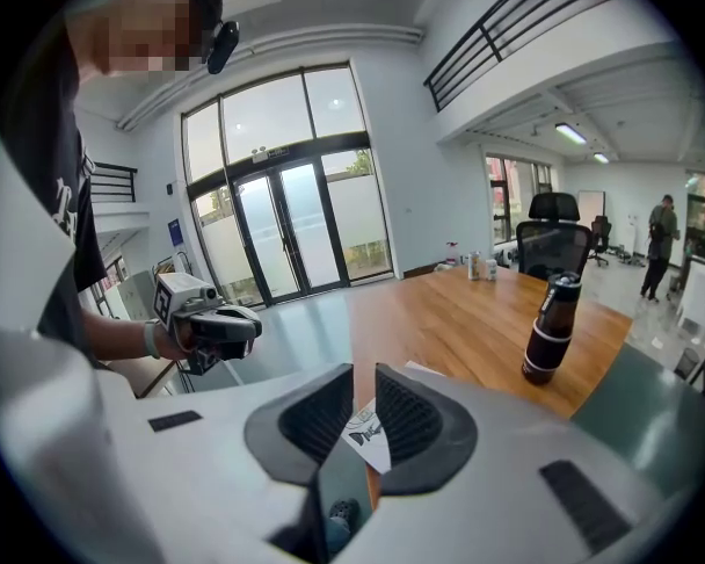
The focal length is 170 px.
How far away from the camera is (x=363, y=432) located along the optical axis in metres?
0.304

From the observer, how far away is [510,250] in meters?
3.158

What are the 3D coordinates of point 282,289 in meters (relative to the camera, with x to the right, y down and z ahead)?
(-1.397, 0.150, 3.376)

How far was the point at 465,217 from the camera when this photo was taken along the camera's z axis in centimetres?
301.3

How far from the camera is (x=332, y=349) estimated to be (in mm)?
1853

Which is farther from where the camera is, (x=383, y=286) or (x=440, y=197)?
(x=440, y=197)

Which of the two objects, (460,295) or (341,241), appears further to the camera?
(341,241)

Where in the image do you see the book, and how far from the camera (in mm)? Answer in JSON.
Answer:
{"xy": [368, 435], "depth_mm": 295}

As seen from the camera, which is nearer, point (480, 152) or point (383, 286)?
point (383, 286)

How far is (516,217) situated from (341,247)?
15.464 feet

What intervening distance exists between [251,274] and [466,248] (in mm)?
4407

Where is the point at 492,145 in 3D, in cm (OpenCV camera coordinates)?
(304.9, -303.0, 261.3)

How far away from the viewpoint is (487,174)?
277.1cm

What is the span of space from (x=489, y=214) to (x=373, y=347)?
4149 millimetres

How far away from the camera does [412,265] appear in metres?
3.166

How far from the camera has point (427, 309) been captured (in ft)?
2.353

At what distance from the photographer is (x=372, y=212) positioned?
316.1 cm

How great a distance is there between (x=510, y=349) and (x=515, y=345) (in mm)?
28
